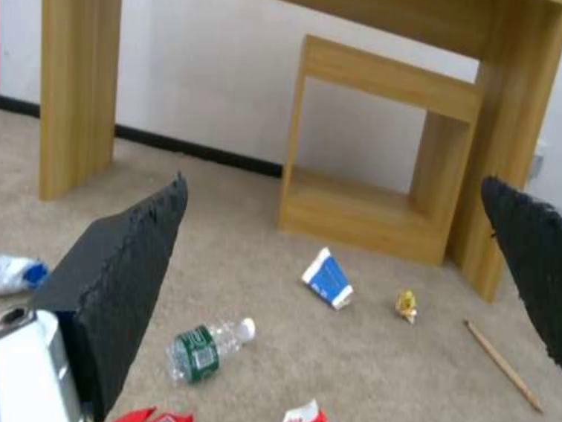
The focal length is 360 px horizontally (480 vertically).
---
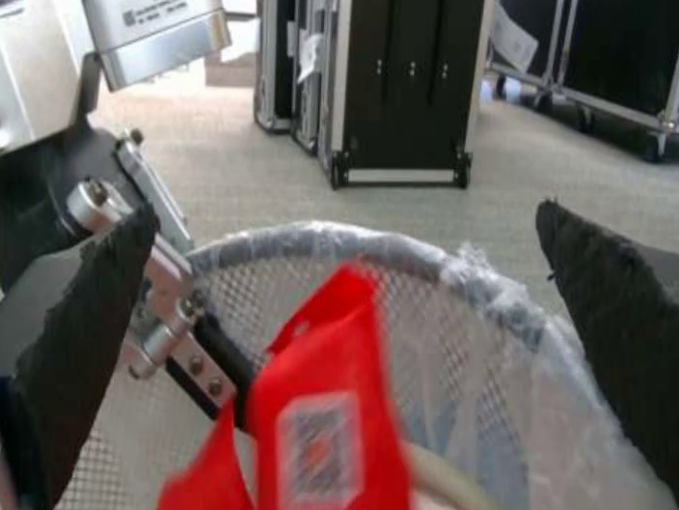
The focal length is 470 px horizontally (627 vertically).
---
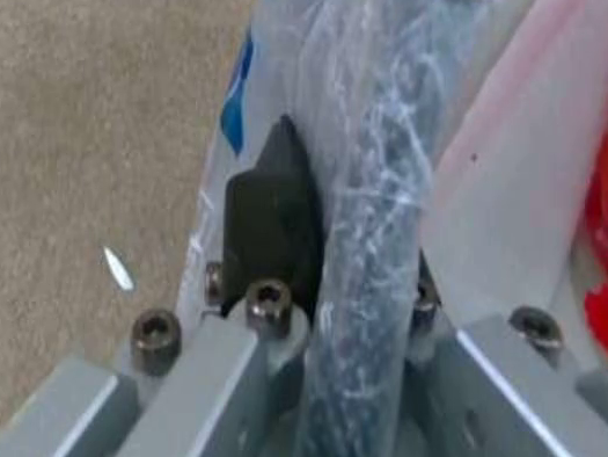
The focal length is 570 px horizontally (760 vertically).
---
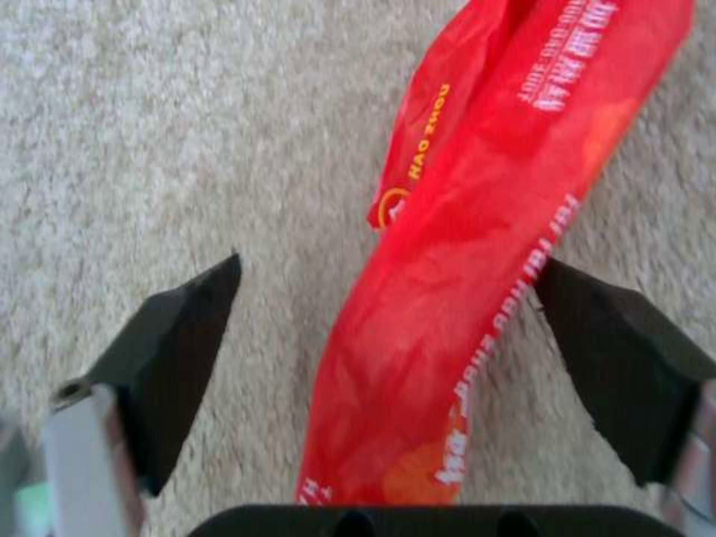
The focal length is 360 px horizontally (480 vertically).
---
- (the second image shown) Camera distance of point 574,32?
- about 2380 mm
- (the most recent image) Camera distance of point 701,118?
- about 141 mm
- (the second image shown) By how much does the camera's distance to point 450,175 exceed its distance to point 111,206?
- about 1472 mm
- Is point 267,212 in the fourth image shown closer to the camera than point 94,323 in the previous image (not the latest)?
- yes
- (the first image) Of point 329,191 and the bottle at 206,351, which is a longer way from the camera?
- point 329,191
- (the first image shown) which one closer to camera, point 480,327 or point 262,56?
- point 480,327
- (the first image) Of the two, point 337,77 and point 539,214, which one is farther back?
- point 337,77
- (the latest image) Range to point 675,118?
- about 143 mm
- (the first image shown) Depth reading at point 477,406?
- about 712 mm
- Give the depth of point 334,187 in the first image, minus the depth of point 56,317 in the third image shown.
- 1058 mm
